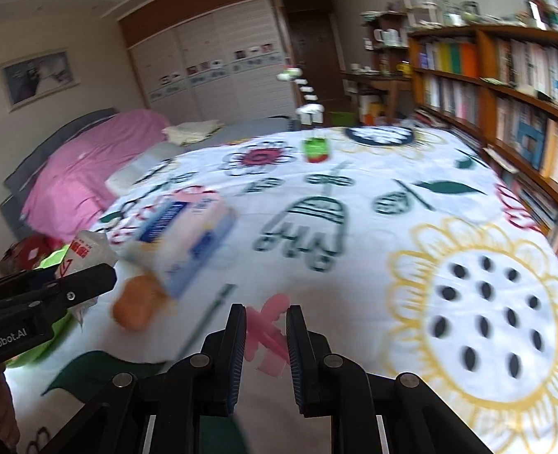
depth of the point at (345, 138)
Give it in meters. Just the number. 0.478
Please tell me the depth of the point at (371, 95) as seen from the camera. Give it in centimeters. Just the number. 246.5
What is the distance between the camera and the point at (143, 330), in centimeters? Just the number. 21.1
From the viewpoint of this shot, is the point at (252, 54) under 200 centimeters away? no
